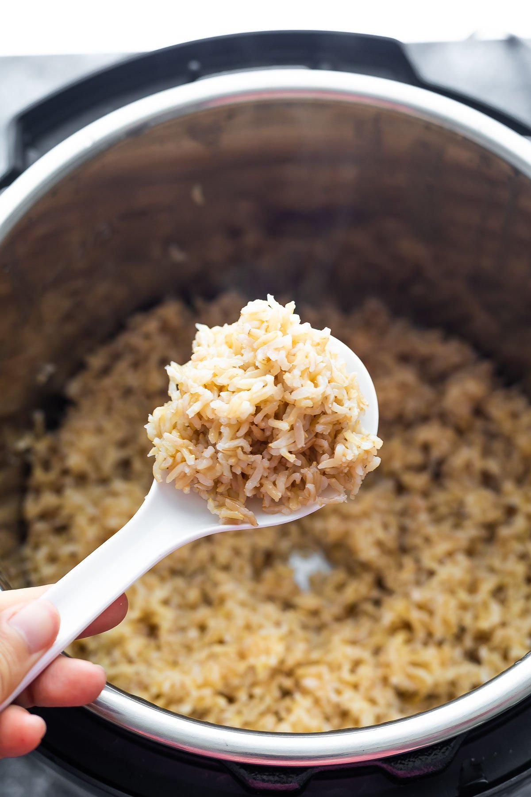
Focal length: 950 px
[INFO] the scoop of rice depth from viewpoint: 27.4 cm
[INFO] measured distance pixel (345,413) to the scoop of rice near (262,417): 2.5 cm
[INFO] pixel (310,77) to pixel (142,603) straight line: 21.3 cm
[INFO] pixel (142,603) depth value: 37.5 cm
